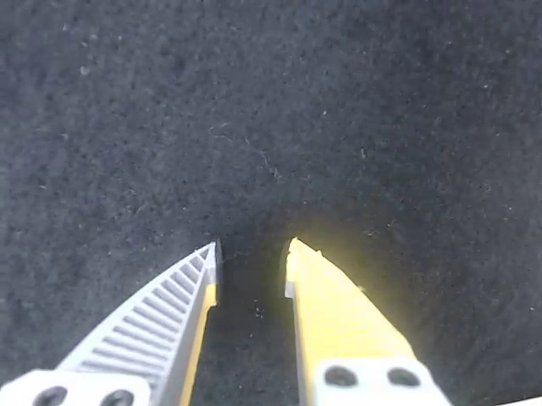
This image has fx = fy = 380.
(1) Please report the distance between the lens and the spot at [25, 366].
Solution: 115 millimetres
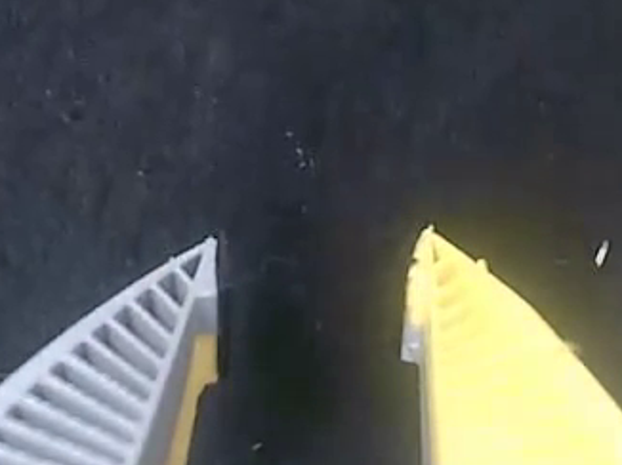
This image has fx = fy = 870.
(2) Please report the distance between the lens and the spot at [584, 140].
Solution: 138 millimetres
